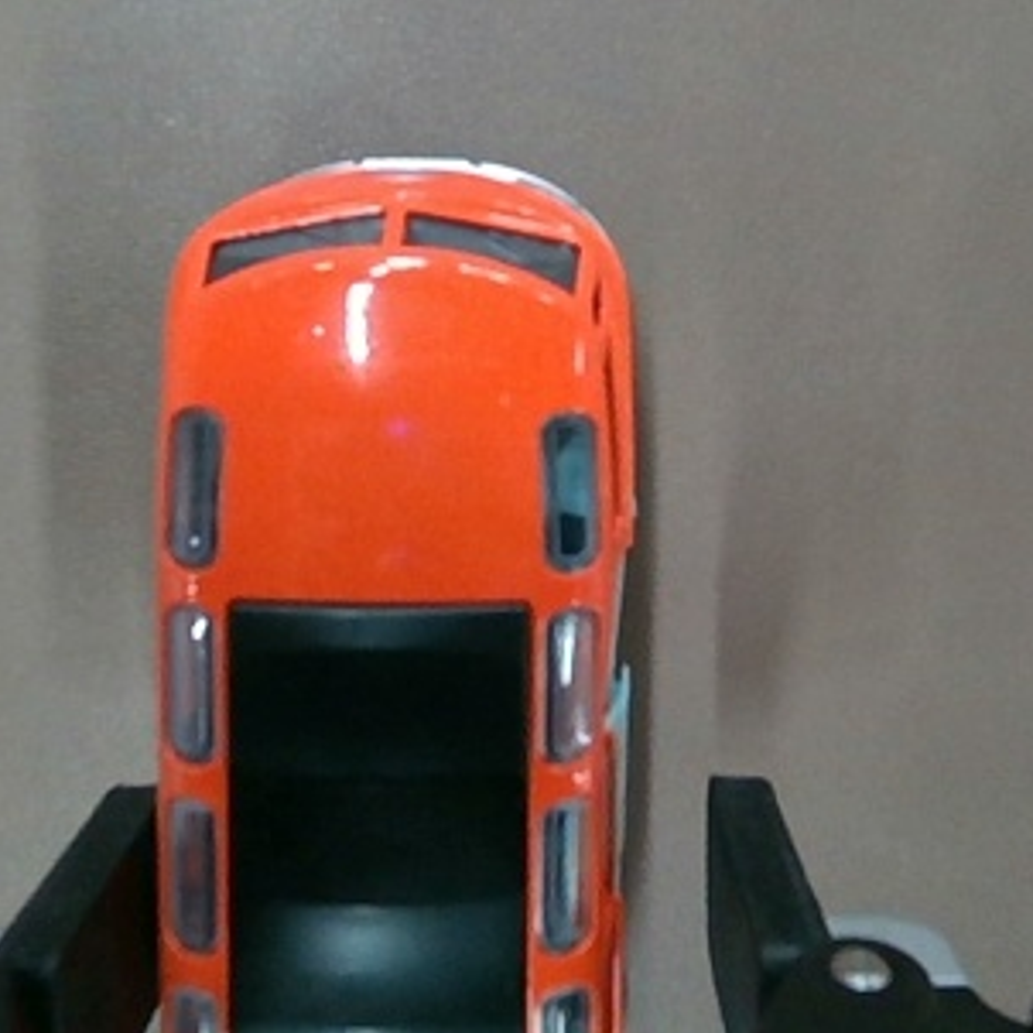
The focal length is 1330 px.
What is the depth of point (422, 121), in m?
0.166
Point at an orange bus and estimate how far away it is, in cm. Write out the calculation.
Position in the image: (398, 470)
Opposite edges: (161, 650), (616, 653)
Apparent span = √((616 - 161)² + (653 - 650)²) = 455 px
True span ≈ 4.5 cm
Depth = focal length · true span / apparent span = 1330 · 4.5 / 455 = 13.2 cm
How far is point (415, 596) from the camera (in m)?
0.126
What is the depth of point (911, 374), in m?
0.169
